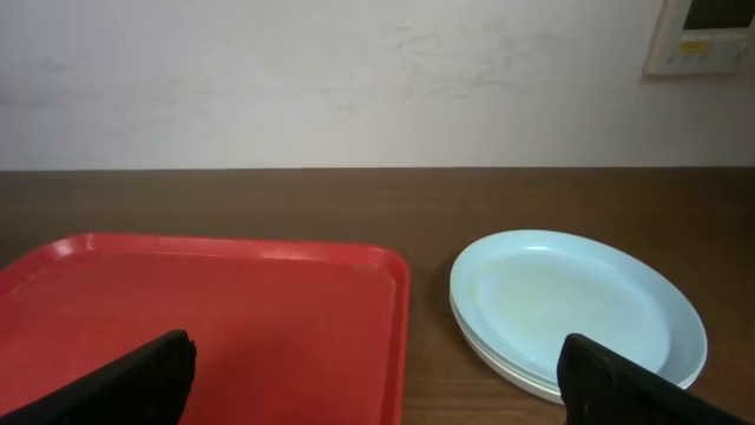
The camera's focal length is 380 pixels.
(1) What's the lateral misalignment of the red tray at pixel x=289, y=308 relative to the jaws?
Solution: 3.1 in to the left
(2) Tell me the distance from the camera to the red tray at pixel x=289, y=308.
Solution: ~13.7 in
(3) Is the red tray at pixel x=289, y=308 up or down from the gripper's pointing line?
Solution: down
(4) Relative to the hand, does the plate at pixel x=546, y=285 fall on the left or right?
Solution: right
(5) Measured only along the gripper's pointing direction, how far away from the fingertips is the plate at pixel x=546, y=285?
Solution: ~8.8 in
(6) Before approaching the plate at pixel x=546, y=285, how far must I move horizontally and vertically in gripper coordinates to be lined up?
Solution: 6.3 in to the right / 5.5 in down
